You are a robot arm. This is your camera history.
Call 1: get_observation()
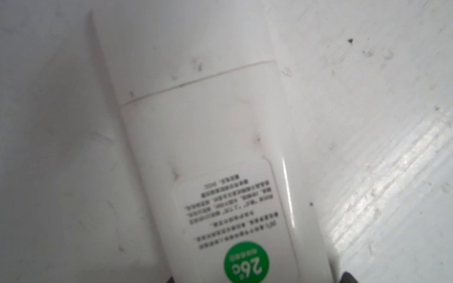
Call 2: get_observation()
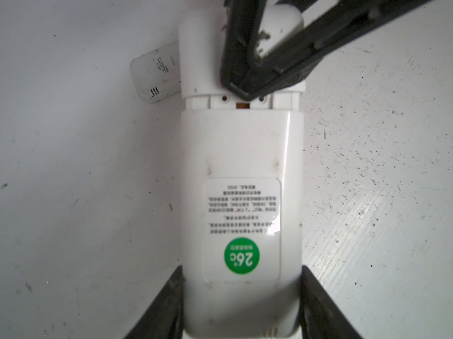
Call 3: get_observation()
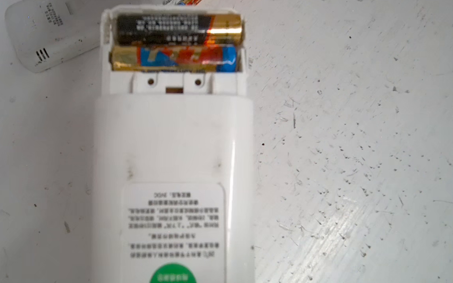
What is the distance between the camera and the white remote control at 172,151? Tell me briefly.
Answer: 0.083 m.
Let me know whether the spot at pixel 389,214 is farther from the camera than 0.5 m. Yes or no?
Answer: No.
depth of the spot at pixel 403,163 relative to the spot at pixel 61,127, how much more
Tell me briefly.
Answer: Around 0.046 m deeper.
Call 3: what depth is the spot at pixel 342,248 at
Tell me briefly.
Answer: Around 0.207 m.
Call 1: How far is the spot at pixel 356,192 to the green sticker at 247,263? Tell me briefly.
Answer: About 0.050 m, straight-line.
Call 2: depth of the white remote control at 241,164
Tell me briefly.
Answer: Looks like 0.079 m.
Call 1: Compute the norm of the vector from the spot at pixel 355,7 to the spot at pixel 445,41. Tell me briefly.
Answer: About 0.037 m.
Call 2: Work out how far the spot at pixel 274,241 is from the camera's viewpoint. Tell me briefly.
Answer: Estimated at 0.079 m.
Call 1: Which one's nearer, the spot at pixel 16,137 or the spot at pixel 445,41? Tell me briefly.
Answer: Going with the spot at pixel 445,41.
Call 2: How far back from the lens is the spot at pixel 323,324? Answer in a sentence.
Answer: The camera is 0.064 m from the spot at pixel 323,324.
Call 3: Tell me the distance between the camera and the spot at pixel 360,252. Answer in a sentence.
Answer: It's about 0.209 m away.
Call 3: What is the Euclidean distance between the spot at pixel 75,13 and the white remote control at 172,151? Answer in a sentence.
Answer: My estimate is 0.181 m.
